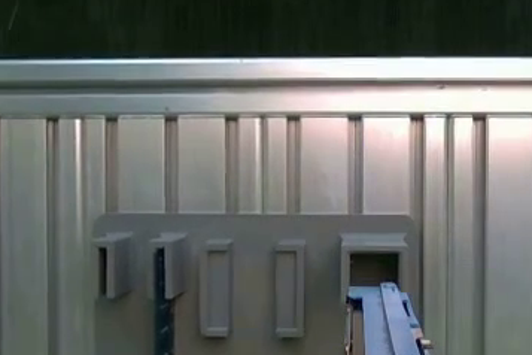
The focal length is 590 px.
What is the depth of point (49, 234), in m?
0.383
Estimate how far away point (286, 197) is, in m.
0.378
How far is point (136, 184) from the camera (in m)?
0.380
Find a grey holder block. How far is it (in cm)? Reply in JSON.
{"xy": [215, 263], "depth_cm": 36.5}
